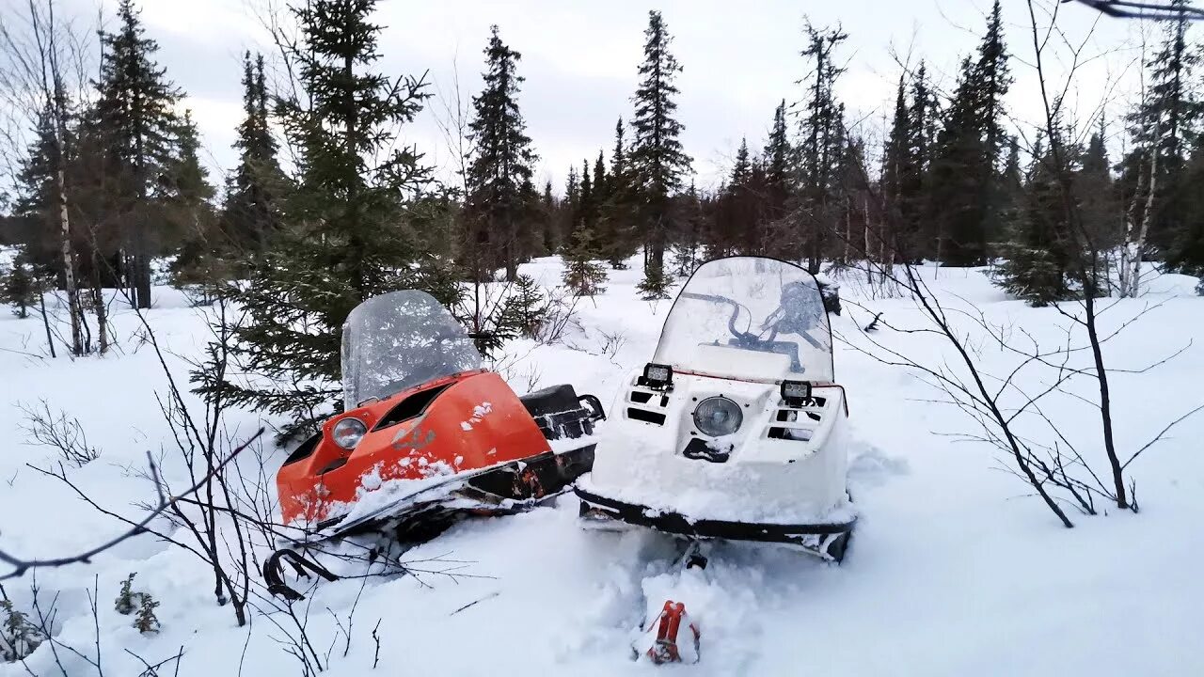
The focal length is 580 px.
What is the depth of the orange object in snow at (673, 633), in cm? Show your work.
Endpoints: (670, 600), (670, 663)
Physical size: about 25.2 cm
Size in the image = 663 - 600 = 63 px
Distance from the camera = focal length * physical size / size in the image = 580 * 25.2 / 63 = 232.0 cm
